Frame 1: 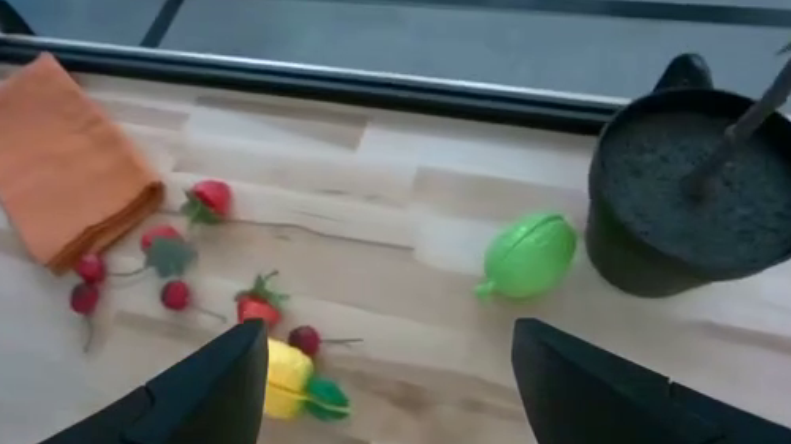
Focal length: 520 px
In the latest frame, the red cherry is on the left.
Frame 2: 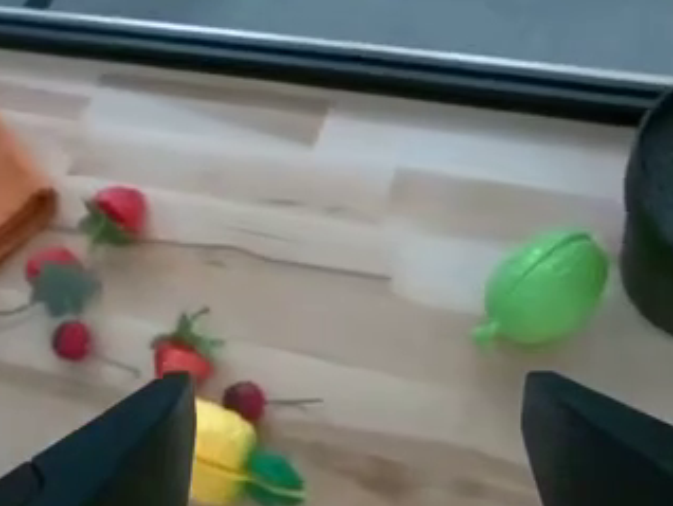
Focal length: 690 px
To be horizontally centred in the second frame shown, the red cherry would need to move right.
